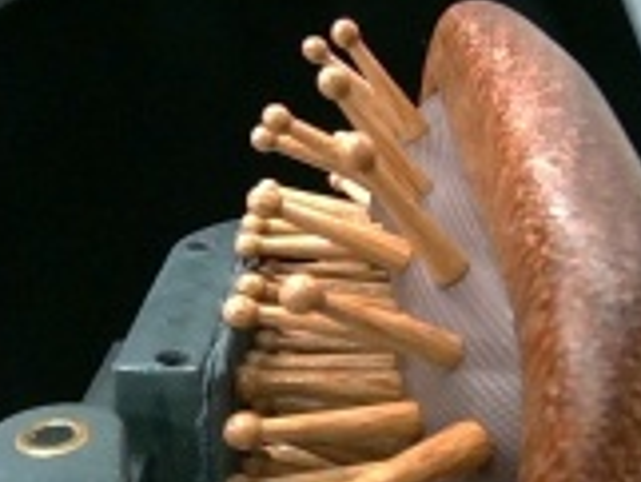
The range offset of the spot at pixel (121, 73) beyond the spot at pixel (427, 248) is 123.3 cm.
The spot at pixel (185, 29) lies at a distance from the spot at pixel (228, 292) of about 134.1 cm.
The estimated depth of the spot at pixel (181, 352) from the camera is 8.2 cm.
